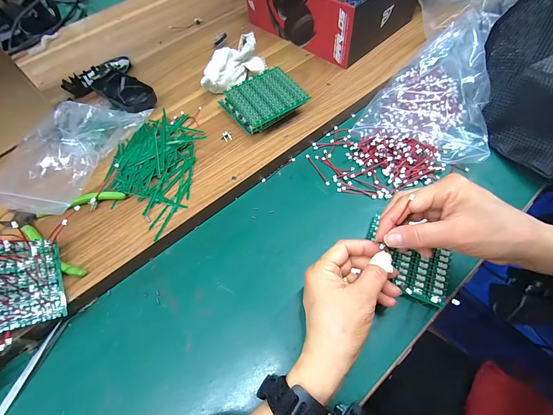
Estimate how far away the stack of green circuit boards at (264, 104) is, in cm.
38.7
